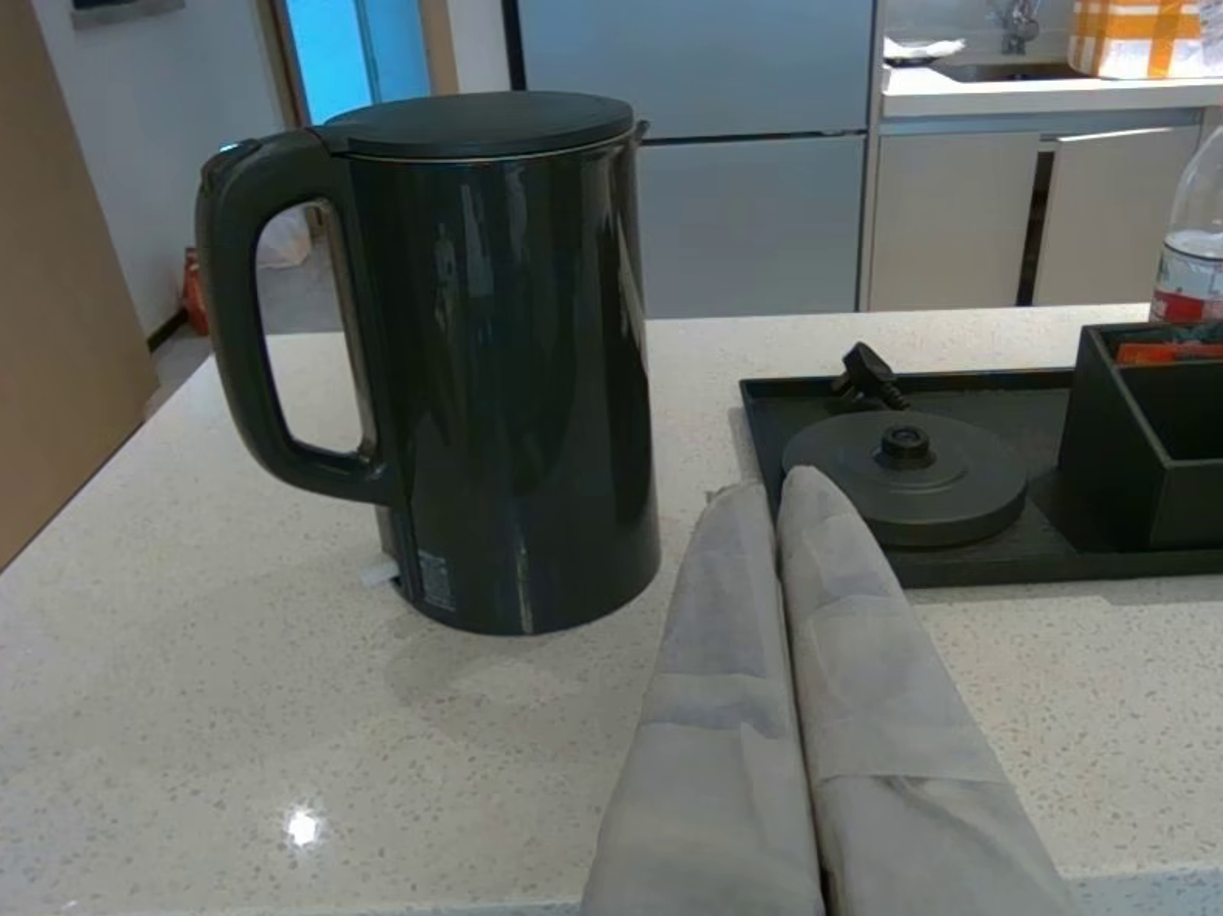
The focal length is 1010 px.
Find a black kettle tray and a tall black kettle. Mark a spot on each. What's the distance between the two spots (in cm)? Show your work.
Black kettle tray: at (1054, 547), depth: about 54.2 cm
Tall black kettle: at (475, 183), depth: about 38.1 cm
Difference in the image plane: about 30.9 cm
Depth difference = 54.2 - 38.1 = 16.1 cm
Distance = sqrt(difference in the image plane^2 + depth difference^2) = sqrt(30.9^2 + 16.1^2) = 34.8 cm
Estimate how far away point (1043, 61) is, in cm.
221.8
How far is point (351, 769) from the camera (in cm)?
41.6
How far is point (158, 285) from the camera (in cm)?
316.6
